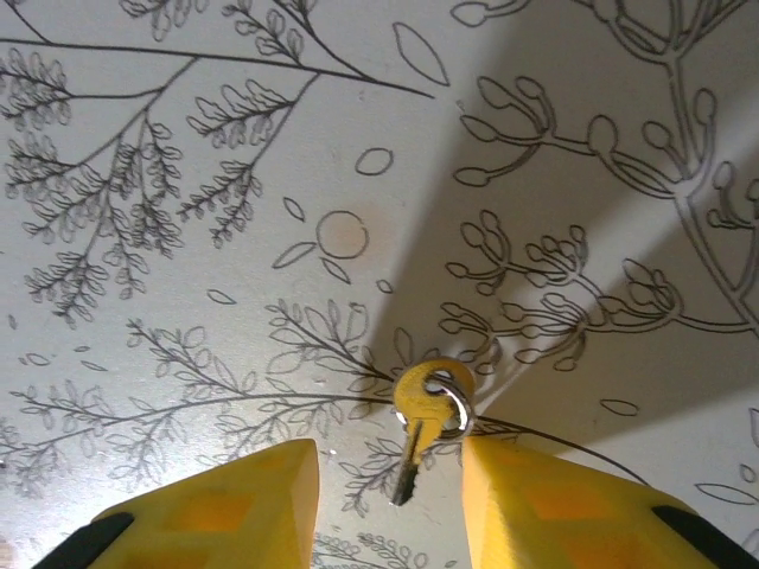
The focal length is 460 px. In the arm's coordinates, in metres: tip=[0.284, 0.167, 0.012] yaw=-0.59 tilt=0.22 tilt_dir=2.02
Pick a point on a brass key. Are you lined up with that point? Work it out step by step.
Brass key: at (426, 415)
Spot straight below the gripper: (390, 453)
Gap right in the picture: about 0.007 m
Gap up in the picture: about 0.012 m
Picture right, in the arm's axes = (cos(yaw), sin(yaw)) = (cos(-0.59), sin(-0.59)) = (0.831, -0.556)
Picture up, in the arm's axes = (-sin(yaw), cos(yaw)) = (0.556, 0.831)
Move = gap right * picture right + gap up * picture up = 0.007 * (0.831, -0.556) + 0.012 * (0.556, 0.831) = (0.012, 0.006) m
Goal = tip + move = (0.284, 0.167) + (0.012, 0.006) = (0.296, 0.173) m
Distance to move = sqrt(0.012^2 + 0.006^2) = 0.013 m
Lined up (within 0.02 m)? 0.013 < 0.02, so yes
